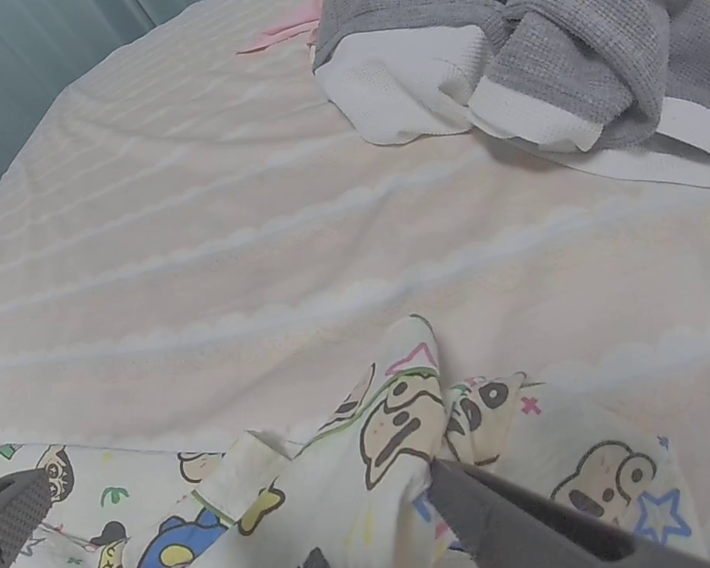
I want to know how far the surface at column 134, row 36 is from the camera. 1100 millimetres
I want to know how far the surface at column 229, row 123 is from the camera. 397 millimetres
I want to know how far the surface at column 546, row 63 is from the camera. 192 millimetres
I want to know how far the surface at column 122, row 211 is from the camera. 369 millimetres
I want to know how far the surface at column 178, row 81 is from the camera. 546 millimetres
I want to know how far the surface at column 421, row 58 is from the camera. 259 millimetres
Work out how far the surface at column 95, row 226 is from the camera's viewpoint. 374 millimetres
